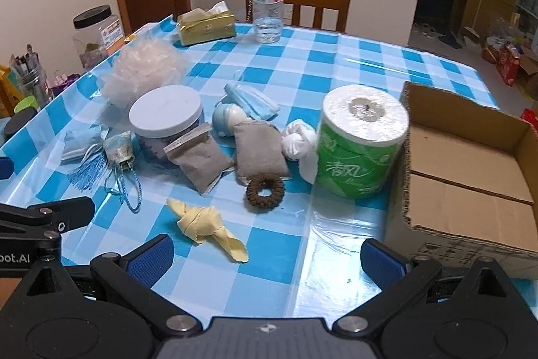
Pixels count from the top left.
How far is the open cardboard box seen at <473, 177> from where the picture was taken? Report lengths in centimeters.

~33.7 cm

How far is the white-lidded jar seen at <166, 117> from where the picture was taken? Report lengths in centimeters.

~33.0 cm

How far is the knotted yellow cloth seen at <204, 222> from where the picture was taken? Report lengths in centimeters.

~29.0 cm

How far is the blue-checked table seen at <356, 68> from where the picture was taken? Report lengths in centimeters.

~54.4 cm

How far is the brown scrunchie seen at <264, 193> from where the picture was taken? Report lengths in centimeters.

~34.1 cm

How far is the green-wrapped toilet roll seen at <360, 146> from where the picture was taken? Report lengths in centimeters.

~27.2 cm

